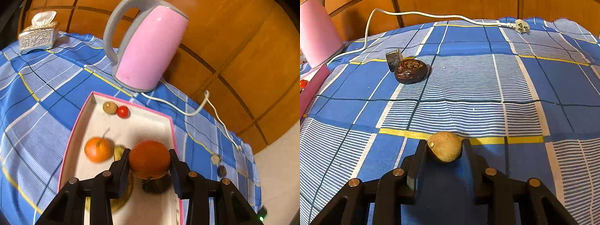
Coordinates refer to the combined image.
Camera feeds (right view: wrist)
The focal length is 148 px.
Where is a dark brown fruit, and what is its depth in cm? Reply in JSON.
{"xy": [411, 71], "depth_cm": 18.8}
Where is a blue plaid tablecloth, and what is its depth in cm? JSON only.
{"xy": [495, 85], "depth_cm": 17.0}
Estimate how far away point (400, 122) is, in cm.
15.0
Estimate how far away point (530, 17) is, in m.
0.343
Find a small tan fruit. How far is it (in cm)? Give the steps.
Position in the image: (445, 146)
Opposite edges: (443, 162), (445, 131)
Apparent size = √((445 − 443)² + (162 − 131)²) = 31 px
Actual size ≈ 2.4 cm
Distance = focal length × actual size / apparent size = 148 × 2.4 / 31 = 11.5 cm
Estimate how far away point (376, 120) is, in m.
0.157
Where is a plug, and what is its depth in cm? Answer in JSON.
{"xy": [522, 27], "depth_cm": 27.4}
